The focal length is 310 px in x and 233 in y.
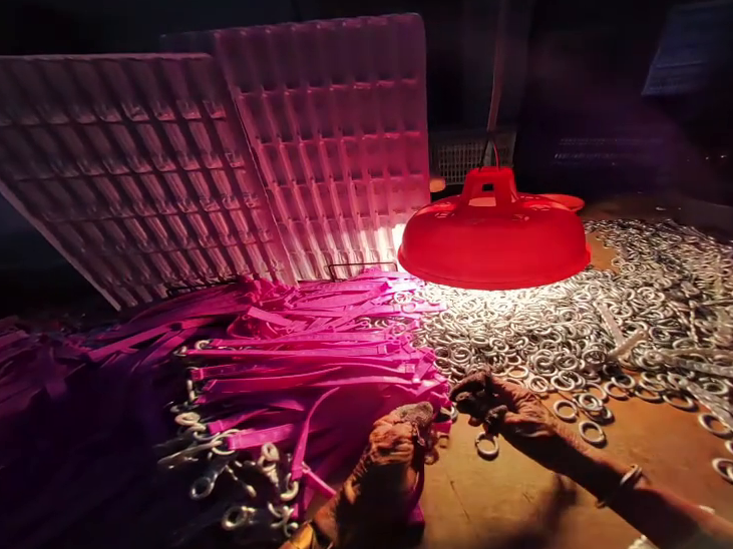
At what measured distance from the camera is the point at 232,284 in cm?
69.0

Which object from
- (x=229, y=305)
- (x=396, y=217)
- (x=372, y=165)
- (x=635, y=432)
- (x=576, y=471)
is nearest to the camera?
(x=576, y=471)

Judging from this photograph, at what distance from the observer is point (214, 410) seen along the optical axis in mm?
403

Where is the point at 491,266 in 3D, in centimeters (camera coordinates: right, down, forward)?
(14.8, -1.3, 35.4)

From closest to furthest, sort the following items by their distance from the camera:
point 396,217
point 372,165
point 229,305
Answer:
point 372,165 → point 396,217 → point 229,305

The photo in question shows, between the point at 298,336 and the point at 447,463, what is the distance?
29.4 cm

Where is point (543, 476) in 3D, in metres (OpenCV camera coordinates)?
(0.195, 0.295, 0.328)

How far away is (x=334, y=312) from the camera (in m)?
0.595

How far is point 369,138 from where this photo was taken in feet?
1.650

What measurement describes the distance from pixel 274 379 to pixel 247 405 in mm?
46

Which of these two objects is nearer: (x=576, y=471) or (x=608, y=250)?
(x=576, y=471)

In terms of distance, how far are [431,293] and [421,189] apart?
259 millimetres

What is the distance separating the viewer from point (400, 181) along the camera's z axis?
21.72 inches

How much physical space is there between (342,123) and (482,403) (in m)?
0.543

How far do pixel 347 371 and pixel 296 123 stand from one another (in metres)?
0.494

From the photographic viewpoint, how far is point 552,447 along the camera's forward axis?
10.00 inches

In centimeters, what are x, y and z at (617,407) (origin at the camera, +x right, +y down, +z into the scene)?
(32.8, 23.1, 37.9)

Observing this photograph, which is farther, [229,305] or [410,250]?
[229,305]

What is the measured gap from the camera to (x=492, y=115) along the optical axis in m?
0.338

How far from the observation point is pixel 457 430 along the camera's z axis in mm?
386

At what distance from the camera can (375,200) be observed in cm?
57.2

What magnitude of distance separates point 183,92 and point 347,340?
1.702 ft

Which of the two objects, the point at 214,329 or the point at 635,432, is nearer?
the point at 635,432
